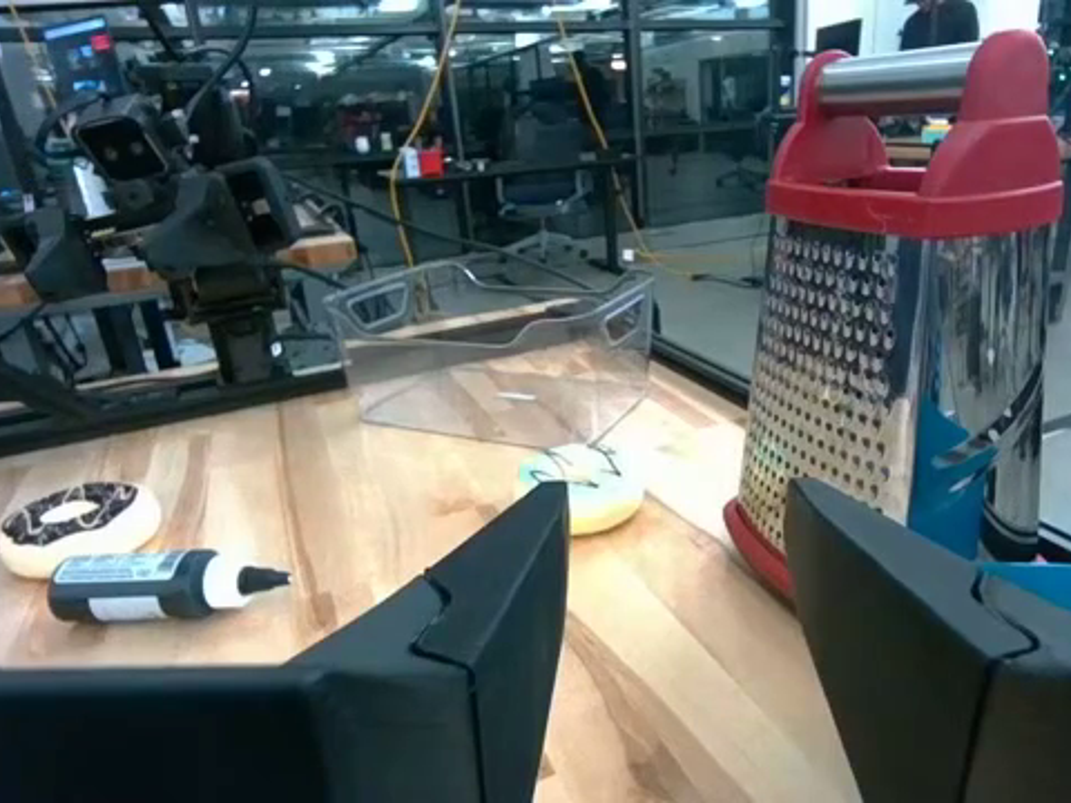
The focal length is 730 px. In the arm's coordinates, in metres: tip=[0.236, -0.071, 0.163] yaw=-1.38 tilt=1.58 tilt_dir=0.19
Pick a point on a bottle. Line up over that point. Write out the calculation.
Bottle: pixel (132, 587)
Spot straight below the gripper: below the picture
Gap right in the picture ≈ -0.279 m
Gap up in the picture ≈ 0.217 m
Picture right, in the arm's axes = (cos(yaw), sin(yaw)) = (cos(-1.38), sin(-1.38)) = (0.190, -0.982)
Picture up, in the arm's axes = (-sin(yaw), cos(yaw)) = (0.982, 0.190)
Move = gap right × picture right + gap up × picture up = -0.279 × (0.190, -0.982) + 0.217 × (0.982, 0.190) = (0.160, 0.315) m
Goal = tip + move = (0.236, -0.071) + (0.160, 0.315) = (0.396, 0.244) m
Length of the move = √(0.160² + 0.315²) = 0.353 m
Lined up already (within 0.02 m)? 0.353 ≥ 0.02, so no
